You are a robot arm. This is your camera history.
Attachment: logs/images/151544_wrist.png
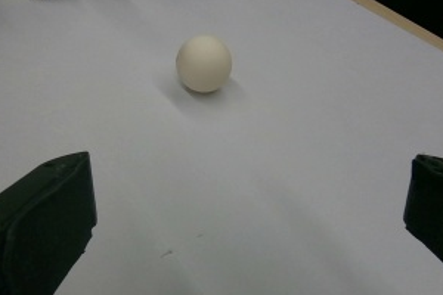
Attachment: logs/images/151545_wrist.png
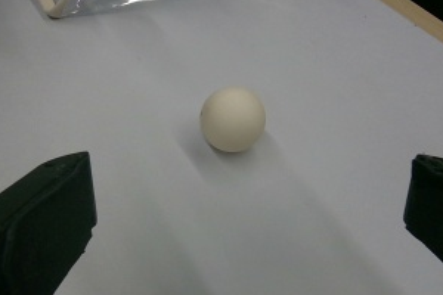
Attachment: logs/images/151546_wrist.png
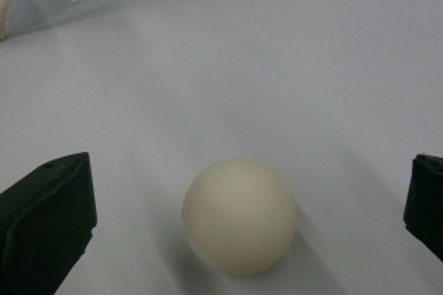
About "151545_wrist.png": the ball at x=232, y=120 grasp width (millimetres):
38
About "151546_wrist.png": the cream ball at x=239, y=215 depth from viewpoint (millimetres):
94
